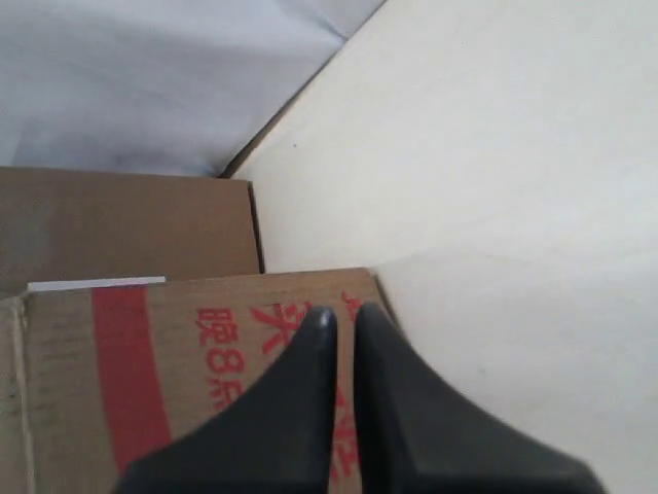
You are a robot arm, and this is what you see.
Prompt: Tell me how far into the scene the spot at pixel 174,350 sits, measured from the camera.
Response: Maybe 21 cm.

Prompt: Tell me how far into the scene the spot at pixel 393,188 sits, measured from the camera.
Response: Maybe 30 cm.

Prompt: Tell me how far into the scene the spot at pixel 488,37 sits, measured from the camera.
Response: Maybe 25 cm.

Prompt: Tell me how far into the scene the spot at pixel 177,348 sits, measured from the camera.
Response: Maybe 21 cm.

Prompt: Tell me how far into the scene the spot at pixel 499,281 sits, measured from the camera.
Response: Maybe 24 cm.

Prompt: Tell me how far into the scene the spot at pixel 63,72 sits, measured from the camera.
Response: Maybe 31 cm.

